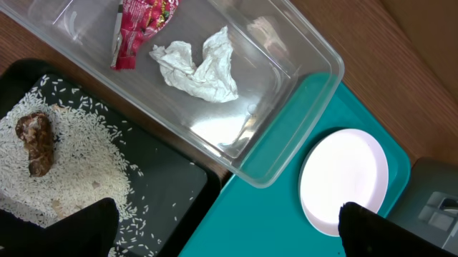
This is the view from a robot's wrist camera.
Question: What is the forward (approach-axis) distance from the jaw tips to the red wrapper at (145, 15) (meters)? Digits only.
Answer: 0.238

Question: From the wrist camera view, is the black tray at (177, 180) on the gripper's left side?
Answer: yes

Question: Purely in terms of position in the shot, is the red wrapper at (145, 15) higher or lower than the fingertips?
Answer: higher

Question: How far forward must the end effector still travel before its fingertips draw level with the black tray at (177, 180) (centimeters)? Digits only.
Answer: 19.2

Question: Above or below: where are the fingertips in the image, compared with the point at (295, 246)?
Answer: above

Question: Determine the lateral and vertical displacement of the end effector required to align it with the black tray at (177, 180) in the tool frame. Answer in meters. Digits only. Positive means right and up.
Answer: [-0.075, -0.138]

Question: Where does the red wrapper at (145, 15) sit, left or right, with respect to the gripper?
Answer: left

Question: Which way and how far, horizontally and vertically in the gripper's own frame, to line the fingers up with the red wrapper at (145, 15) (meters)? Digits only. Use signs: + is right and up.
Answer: [-0.101, 0.073]

